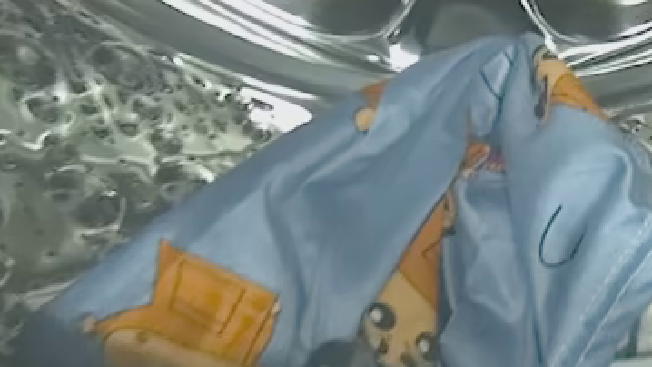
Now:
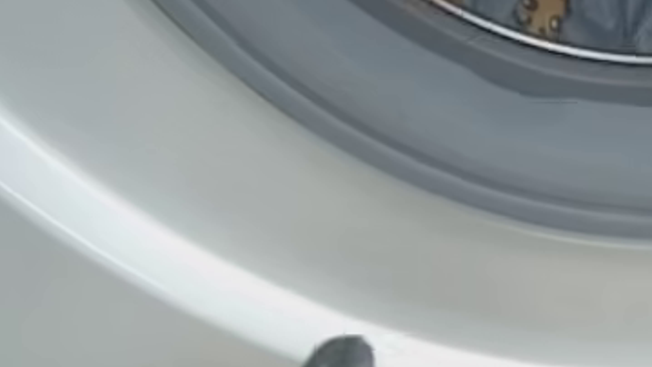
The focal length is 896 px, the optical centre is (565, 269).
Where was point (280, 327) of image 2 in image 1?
out of view
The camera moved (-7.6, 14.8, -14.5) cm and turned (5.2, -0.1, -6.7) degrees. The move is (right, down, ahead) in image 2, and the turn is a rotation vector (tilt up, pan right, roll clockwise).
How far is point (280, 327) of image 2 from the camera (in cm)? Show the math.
Same point in image 1: out of view, so can't triangulate
Depth: about 32.5 cm
